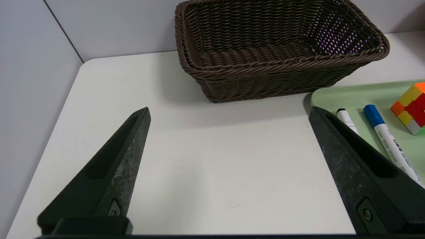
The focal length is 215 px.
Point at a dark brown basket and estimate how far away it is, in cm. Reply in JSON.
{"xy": [279, 50], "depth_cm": 43.7}
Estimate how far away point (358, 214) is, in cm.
8.0
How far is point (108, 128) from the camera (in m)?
0.348
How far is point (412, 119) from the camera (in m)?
0.313
